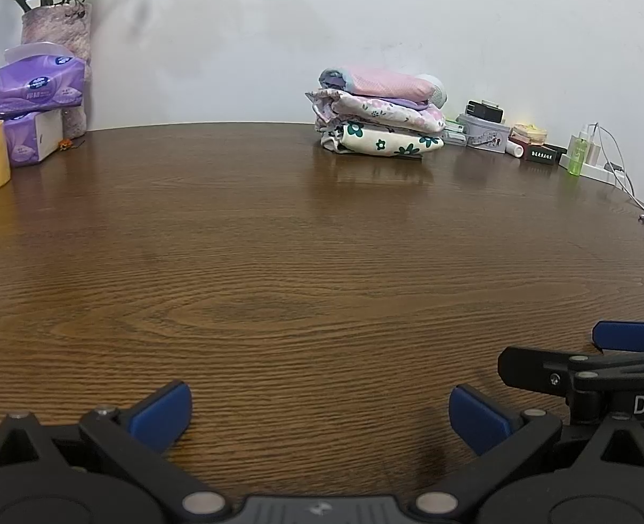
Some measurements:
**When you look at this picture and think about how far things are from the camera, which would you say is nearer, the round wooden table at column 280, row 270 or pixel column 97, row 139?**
The round wooden table at column 280, row 270

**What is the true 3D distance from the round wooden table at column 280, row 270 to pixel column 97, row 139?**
49 centimetres

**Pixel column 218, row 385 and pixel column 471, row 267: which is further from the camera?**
Pixel column 471, row 267

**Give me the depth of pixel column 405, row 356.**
19 centimetres

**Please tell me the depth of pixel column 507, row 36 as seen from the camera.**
73 centimetres

